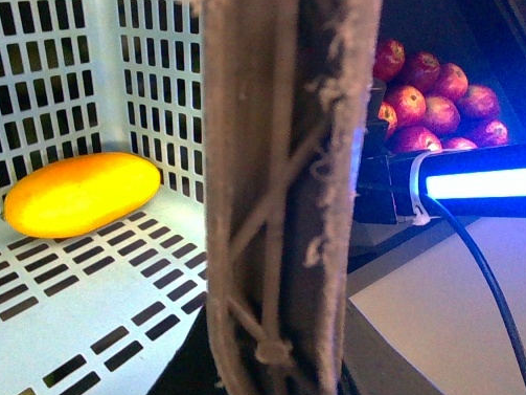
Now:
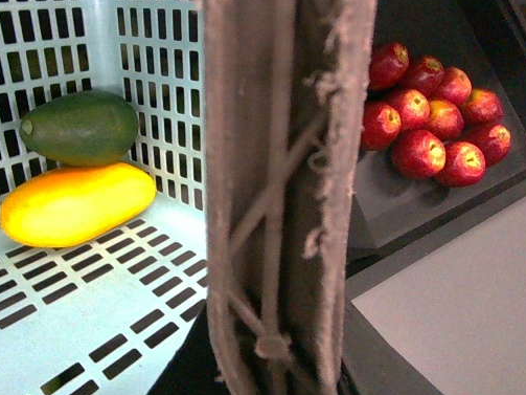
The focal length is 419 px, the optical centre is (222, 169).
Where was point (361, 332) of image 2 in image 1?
on the gripper
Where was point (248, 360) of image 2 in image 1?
on the gripper
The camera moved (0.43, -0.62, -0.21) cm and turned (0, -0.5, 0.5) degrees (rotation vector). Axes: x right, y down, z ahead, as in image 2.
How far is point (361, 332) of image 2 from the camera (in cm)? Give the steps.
Match in image 1: it moves with the camera, so can't triangulate
Depth by eye ≈ 6.8 cm
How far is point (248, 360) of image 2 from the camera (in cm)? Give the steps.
Match in image 1: it moves with the camera, so can't triangulate
Depth by eye ≈ 5.8 cm
